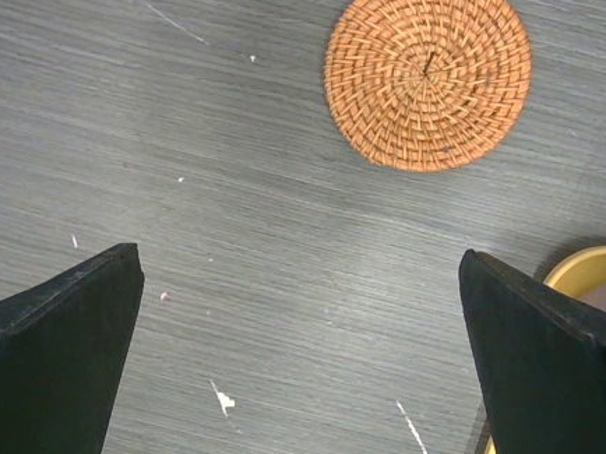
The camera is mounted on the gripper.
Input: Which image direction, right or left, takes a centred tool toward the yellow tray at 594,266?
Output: Right.
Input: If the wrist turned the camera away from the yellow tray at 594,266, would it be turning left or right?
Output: Left.
